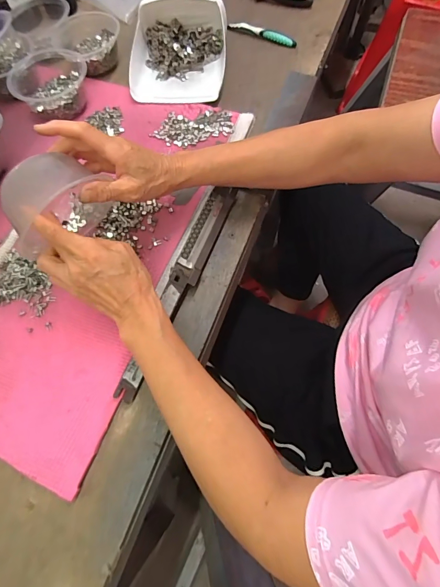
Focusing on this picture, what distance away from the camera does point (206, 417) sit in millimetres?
326

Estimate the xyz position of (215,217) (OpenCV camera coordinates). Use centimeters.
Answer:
(-0.8, -10.4, 44.8)

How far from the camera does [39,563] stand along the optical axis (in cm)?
35.1

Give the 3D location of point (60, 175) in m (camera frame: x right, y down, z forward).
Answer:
(-0.160, -0.122, 0.333)

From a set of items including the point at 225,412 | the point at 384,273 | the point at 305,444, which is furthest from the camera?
the point at 384,273

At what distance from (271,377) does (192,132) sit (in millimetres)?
405

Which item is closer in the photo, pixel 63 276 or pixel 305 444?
pixel 63 276

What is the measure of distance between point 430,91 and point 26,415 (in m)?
0.754

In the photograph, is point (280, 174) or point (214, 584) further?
point (214, 584)

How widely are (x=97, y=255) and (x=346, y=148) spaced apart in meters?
0.299

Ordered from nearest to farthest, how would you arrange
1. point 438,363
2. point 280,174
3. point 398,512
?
point 398,512 → point 438,363 → point 280,174

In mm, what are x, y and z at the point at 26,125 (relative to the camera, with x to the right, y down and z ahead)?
(-305, -269, 509)

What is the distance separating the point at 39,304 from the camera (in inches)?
16.46

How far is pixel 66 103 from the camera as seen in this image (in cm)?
48.4

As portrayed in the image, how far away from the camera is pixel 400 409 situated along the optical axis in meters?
0.304

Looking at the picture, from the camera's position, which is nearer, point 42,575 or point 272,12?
point 42,575

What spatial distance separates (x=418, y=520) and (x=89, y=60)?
2.195 ft

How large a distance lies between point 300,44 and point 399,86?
18.6 cm

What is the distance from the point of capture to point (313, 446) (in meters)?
0.535

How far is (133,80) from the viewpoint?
1.723 ft

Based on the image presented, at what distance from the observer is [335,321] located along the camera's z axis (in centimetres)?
65.9

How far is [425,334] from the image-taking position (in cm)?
30.6

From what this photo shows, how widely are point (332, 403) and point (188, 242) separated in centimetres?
27.4
